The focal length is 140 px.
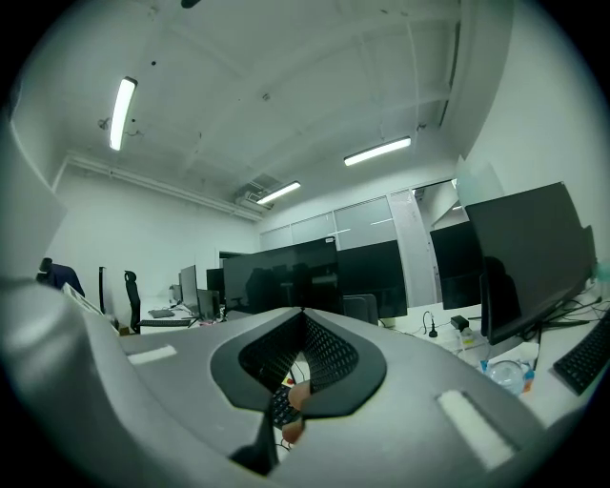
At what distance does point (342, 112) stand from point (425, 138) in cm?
192.2

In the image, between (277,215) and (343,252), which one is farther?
(277,215)

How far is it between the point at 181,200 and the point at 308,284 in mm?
3656

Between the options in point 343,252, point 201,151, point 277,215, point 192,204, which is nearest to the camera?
point 343,252

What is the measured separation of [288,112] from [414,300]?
151.22 inches

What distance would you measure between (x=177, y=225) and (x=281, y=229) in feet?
8.03

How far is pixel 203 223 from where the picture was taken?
2977mm

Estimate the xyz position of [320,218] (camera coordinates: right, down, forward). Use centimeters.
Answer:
(34.4, -48.9, 321.1)

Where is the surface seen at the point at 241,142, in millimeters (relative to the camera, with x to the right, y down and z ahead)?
(-1196, -1840, 2282)

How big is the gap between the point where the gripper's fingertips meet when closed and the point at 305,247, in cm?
32.7

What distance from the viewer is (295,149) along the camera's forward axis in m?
2.45

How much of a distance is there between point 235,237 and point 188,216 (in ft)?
4.33

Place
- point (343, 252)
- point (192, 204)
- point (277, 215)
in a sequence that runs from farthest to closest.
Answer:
point (277, 215)
point (192, 204)
point (343, 252)

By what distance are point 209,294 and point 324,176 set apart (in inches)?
127.56

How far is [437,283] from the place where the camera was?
6.774 feet

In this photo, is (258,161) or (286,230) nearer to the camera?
(258,161)

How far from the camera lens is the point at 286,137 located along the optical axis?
2397 mm

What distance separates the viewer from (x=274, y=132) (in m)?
2.25

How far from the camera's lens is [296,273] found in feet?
1.43

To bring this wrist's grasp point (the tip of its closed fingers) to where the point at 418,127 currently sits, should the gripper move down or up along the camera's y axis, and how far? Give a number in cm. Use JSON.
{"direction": "up", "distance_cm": 174.6}

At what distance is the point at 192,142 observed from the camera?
1885 millimetres

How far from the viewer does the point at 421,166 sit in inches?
87.34

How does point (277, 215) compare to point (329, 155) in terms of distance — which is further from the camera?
point (277, 215)

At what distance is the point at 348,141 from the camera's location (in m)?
2.60

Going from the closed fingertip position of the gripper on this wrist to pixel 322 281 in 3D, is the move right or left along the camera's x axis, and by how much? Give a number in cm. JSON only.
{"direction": "right", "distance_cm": 5.5}

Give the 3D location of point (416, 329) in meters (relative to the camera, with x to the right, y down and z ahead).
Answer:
(0.534, 0.430, 0.532)

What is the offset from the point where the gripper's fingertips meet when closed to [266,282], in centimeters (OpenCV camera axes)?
(-13.3, 9.8, 39.2)
